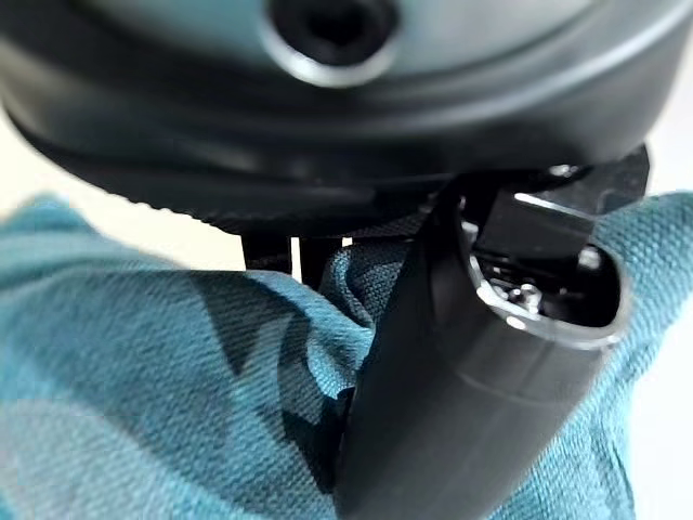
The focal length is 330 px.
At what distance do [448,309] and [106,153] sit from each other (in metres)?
0.07

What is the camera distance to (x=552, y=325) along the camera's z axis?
0.06m

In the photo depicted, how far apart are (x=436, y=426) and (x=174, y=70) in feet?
0.29

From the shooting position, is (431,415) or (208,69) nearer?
(208,69)

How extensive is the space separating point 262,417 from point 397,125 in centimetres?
7.3

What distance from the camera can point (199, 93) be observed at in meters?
0.05

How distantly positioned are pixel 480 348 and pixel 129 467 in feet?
0.31

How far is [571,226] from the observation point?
65 millimetres

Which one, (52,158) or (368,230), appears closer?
(52,158)

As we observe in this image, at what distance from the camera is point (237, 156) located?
0.06 metres

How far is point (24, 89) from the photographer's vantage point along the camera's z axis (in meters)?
0.05

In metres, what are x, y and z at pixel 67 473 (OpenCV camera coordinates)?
(-0.083, 0.056, 0.091)

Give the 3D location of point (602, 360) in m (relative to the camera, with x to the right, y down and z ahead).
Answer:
(0.050, 0.018, 0.069)

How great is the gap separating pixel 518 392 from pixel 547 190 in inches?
1.64

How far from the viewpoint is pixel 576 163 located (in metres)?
0.06

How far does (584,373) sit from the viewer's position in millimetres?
69

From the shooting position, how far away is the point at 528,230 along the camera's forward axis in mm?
67

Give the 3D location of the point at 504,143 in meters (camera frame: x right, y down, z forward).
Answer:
(0.025, -0.023, 0.059)

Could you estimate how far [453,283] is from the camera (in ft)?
0.22

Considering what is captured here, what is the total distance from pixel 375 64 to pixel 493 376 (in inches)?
2.45

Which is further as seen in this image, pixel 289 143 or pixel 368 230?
pixel 368 230
